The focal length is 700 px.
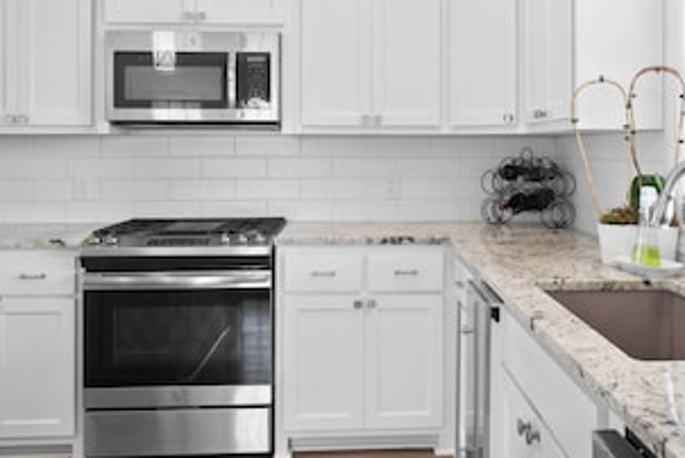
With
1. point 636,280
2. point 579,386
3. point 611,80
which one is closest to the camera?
point 579,386

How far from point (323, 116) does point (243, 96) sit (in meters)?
0.38

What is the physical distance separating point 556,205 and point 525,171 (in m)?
0.22

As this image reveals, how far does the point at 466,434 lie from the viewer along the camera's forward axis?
8.15 feet

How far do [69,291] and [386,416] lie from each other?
56.0 inches

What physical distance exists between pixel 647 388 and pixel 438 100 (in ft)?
7.47

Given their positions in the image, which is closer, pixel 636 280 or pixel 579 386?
pixel 579 386

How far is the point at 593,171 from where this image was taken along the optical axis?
9.81 feet

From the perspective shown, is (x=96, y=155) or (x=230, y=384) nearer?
(x=230, y=384)

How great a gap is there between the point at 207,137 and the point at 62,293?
1002 mm

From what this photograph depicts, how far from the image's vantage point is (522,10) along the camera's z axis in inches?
114

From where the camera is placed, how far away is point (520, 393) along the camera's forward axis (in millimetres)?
1748

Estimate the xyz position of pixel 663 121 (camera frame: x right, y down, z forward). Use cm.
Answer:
(112, -37, 231)

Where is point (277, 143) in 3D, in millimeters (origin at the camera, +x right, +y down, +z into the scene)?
(-321, -444, 3543)

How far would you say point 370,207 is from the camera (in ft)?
11.8

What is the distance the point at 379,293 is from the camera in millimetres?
3020

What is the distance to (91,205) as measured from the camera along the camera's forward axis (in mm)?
3609

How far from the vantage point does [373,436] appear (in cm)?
312

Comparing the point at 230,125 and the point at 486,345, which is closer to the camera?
the point at 486,345

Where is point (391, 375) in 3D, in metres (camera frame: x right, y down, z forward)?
(0.22, 0.60, 3.06)

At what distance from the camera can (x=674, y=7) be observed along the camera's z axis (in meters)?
2.21

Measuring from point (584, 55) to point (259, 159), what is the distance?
1785mm

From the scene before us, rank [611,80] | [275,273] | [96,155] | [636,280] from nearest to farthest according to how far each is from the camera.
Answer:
[636,280]
[611,80]
[275,273]
[96,155]
